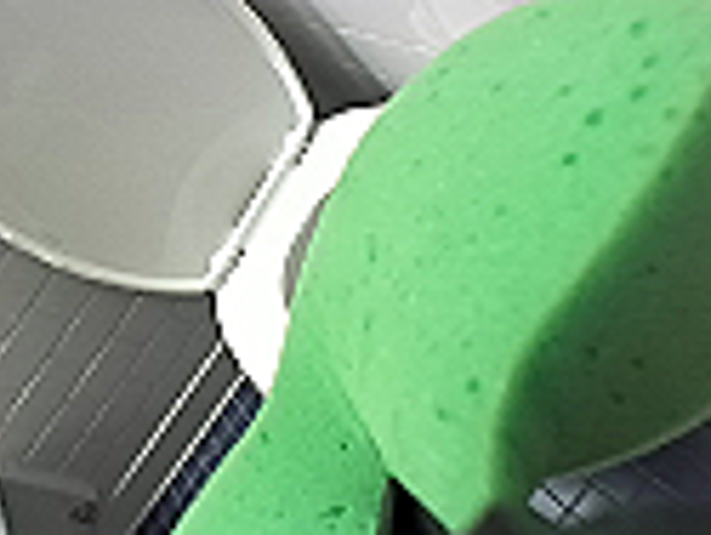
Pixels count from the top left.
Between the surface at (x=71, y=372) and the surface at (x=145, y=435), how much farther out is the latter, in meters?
About 0.169 metres.

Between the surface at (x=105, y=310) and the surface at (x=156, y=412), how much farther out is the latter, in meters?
About 0.170 metres.

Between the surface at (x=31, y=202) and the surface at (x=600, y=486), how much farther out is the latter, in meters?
About 0.160 metres.

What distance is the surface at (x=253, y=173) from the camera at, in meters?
About 0.661 metres.

